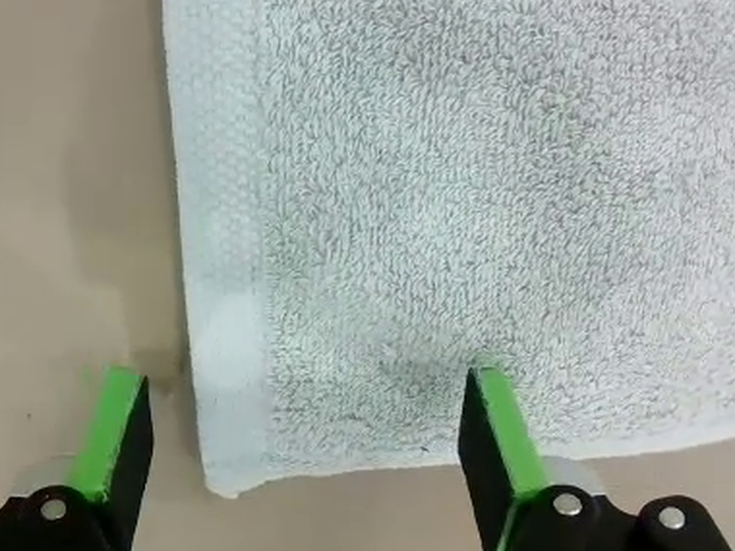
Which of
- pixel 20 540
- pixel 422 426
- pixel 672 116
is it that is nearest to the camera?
pixel 20 540

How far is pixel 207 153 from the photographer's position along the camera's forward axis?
131mm

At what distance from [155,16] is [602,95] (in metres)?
0.090

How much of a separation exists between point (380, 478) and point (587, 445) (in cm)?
5.7

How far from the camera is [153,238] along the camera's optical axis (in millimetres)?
138

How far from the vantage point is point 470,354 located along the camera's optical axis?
0.162 metres

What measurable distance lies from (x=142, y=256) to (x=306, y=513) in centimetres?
8.4

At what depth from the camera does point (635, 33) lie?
0.131m

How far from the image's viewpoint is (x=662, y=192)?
0.149 meters

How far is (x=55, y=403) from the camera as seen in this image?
0.154 m

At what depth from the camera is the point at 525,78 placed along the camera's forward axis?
133 mm

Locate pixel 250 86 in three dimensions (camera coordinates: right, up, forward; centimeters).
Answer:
(-2.2, 3.5, 12.6)

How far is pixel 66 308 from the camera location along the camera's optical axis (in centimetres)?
14.3

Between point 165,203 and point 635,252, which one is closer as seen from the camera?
point 165,203

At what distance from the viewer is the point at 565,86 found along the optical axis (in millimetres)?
134

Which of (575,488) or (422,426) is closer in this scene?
(575,488)

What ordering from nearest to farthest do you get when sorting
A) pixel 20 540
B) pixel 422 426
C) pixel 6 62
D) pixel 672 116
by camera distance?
1. pixel 20 540
2. pixel 6 62
3. pixel 672 116
4. pixel 422 426

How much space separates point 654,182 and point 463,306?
5.1 cm

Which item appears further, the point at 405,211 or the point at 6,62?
the point at 405,211

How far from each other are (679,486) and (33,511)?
0.184 m

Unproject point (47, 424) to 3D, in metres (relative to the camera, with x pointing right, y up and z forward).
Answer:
(-0.077, -0.038, 0.157)

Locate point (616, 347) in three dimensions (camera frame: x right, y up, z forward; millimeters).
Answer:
(62, -18, 168)

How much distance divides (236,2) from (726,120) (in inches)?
4.32
